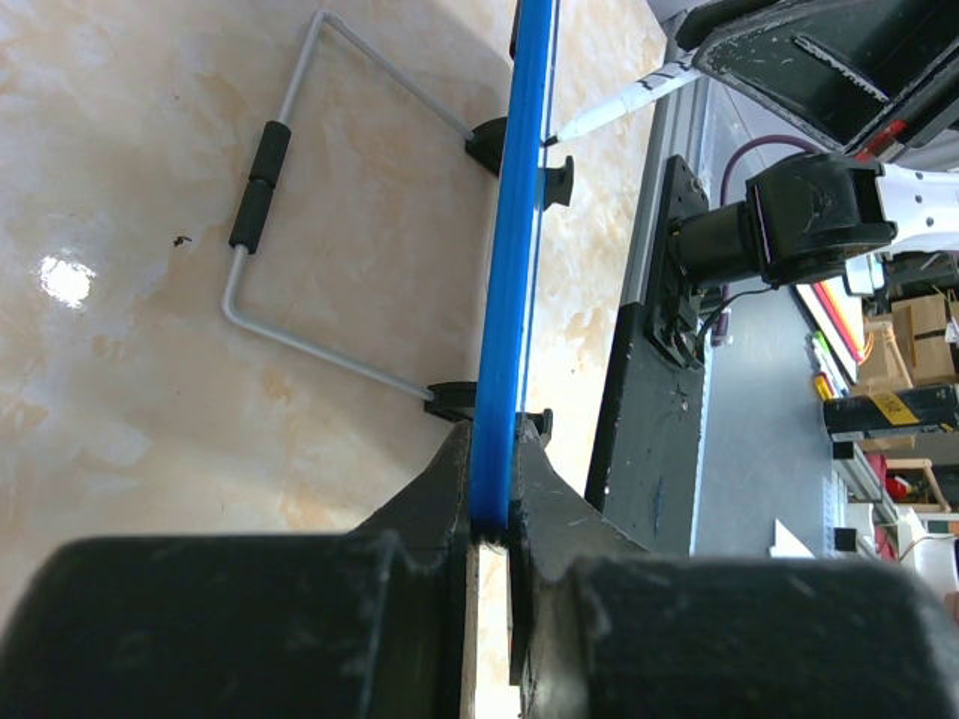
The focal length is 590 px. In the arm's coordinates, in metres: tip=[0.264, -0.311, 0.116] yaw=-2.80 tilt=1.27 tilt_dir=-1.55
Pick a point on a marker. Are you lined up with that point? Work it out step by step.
Marker: pixel (678, 74)
Going straight down, the gripper lands at: (299, 460)
Gap right in the picture ≈ 0.087 m
Gap up in the picture ≈ 0.153 m
Picture right, in the arm's axes = (cos(yaw), sin(yaw)) = (cos(-2.80), sin(-2.80)) = (-0.942, -0.335)
Picture up, in the arm's axes = (-sin(yaw), cos(yaw)) = (0.335, -0.942)
Move = gap right × picture right + gap up × picture up = 0.087 × (-0.942, -0.335) + 0.153 × (0.335, -0.942) = (-0.031, -0.173) m
Goal = tip + move = (0.264, -0.311) + (-0.031, -0.173) = (0.233, -0.484) m
Distance to move = √((-0.031)² + (-0.173)²) = 0.176 m
Lined up (within 0.02 m)? 0.176 ≥ 0.02, so no
